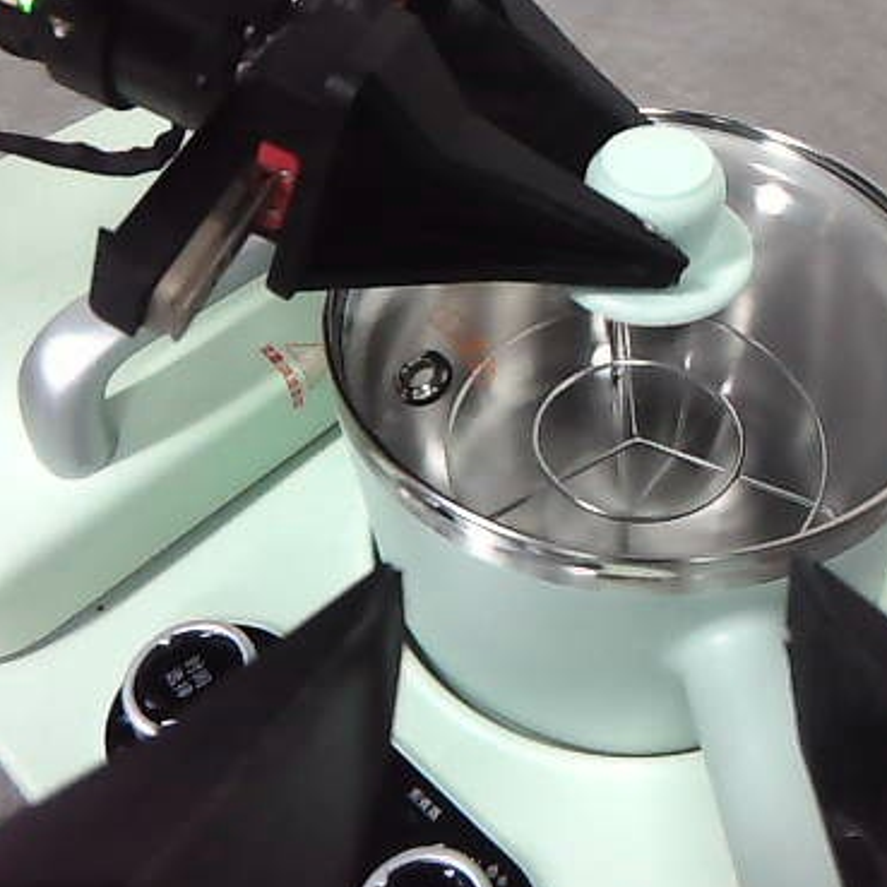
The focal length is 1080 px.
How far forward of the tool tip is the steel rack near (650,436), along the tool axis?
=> 16 cm from the fingertips.
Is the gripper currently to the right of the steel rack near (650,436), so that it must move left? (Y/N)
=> N
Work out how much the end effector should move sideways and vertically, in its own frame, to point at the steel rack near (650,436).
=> The gripper should go 1 cm to the right and 6 cm down.
